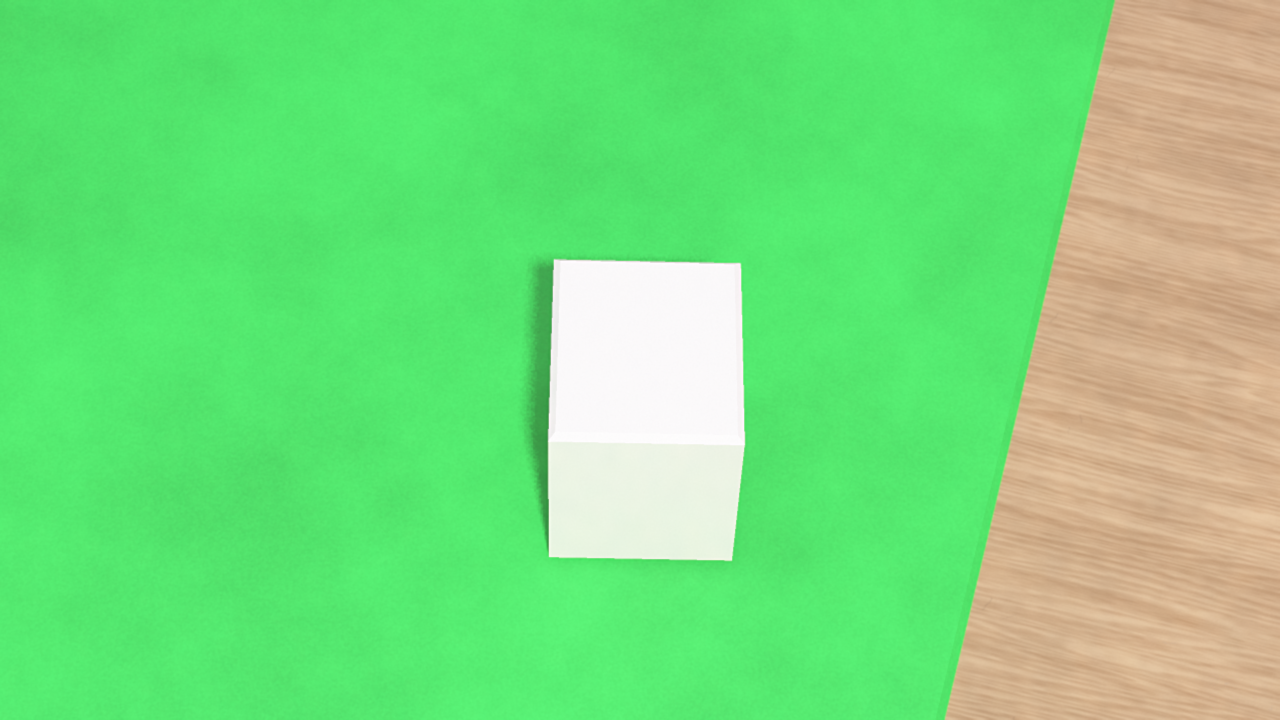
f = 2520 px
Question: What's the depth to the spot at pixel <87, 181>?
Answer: Around 61.1 centimeters.

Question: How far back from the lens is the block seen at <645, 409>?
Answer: Depth: 51.8 centimeters.

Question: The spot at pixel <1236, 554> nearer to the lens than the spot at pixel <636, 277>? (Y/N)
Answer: N

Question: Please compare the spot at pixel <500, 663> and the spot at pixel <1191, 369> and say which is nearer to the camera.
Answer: the spot at pixel <500, 663>

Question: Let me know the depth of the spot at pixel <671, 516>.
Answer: Around 53.9 centimeters.

